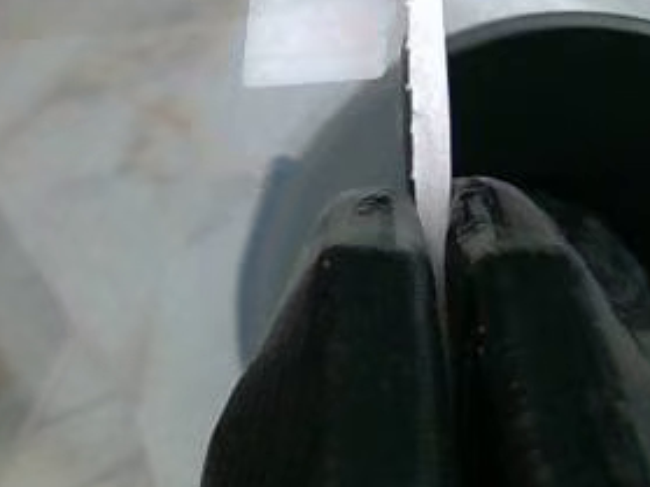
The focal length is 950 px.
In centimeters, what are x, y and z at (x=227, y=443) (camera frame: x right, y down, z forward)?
(-0.7, 1.4, 6.7)

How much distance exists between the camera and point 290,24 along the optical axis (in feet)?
0.465

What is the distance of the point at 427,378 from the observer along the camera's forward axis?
0.064 meters

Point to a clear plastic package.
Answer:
(15, 201)

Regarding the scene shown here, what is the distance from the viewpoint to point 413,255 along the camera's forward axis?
7.4cm

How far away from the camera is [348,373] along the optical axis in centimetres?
6.3

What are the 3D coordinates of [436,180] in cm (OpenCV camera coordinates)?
(1.1, -0.7, 9.5)

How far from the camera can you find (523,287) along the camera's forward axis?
70mm

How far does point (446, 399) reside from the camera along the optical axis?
64 millimetres

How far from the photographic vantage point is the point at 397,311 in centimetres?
6.8

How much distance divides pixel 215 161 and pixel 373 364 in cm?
8.8

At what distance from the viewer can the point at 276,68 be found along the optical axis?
0.142 meters
